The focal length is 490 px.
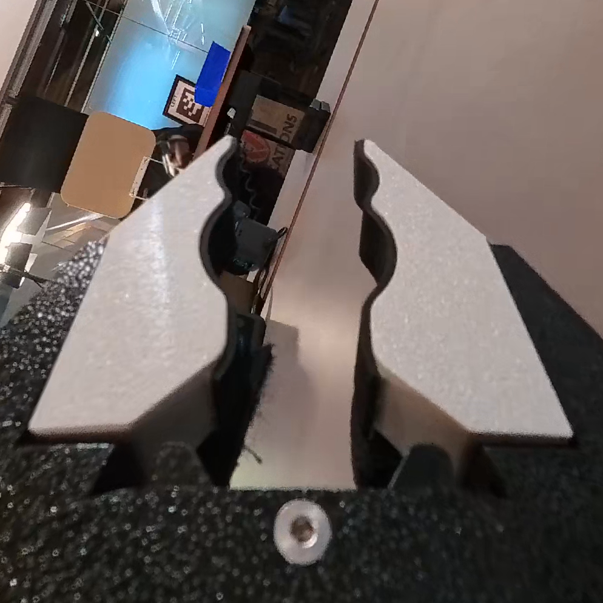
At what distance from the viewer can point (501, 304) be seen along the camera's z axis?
0.084 metres

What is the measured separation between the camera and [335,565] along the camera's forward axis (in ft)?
0.179

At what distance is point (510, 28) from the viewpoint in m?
0.212

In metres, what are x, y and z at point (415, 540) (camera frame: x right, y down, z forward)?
(0.012, 0.023, 0.056)

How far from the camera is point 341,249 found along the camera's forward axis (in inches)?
13.90

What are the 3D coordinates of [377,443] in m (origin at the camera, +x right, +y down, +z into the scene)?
(0.033, 0.056, 0.229)

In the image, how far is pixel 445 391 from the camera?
0.072m

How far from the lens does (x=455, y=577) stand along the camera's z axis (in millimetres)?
54

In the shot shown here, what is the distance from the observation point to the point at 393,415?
7.7 cm

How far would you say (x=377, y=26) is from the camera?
0.453 metres

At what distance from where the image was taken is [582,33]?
0.540ft

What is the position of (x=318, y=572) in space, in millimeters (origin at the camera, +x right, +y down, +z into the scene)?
(2, 25, 54)
